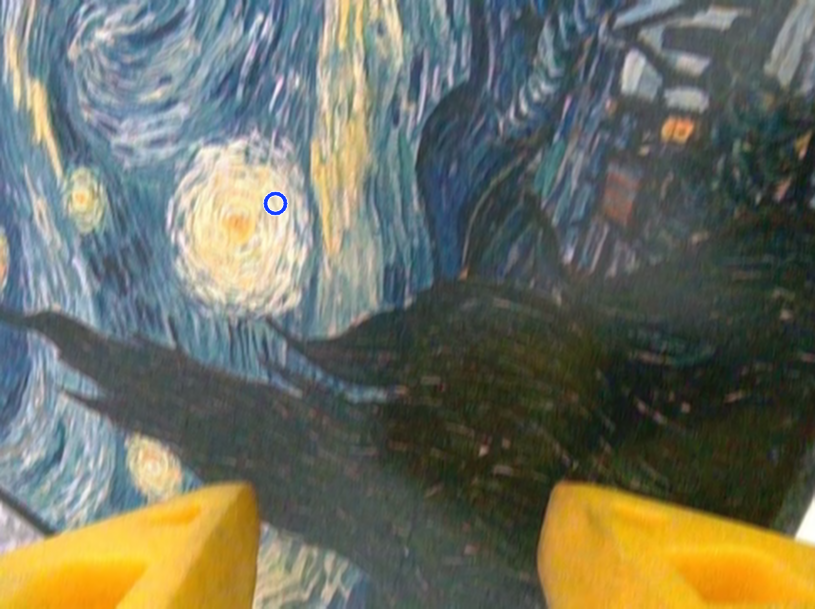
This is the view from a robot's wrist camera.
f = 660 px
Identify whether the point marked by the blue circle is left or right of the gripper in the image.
Left.
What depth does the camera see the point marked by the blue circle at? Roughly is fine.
Approximately 112 mm.
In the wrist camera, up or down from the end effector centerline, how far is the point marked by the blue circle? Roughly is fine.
Up by 34 mm.
